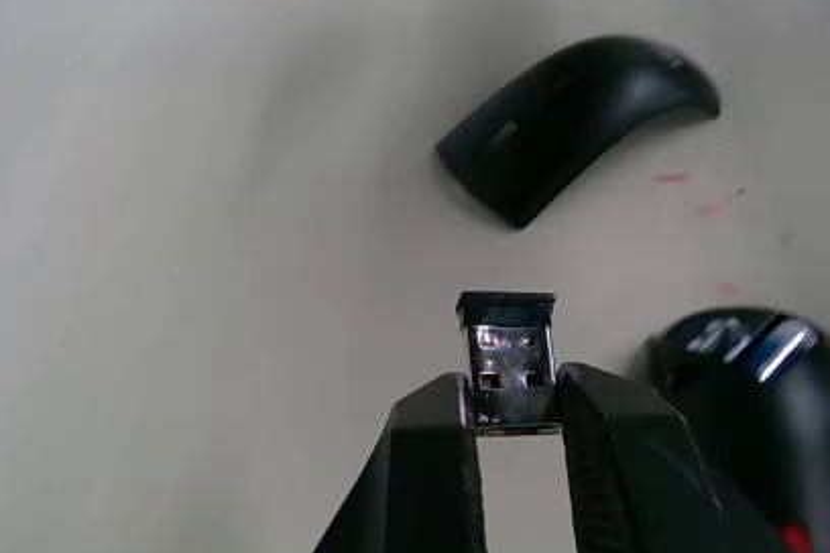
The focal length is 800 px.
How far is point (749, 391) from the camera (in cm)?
20.1
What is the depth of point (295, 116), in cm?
33.7
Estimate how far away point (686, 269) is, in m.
0.259
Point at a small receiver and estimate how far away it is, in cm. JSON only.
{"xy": [509, 360], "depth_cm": 10.1}
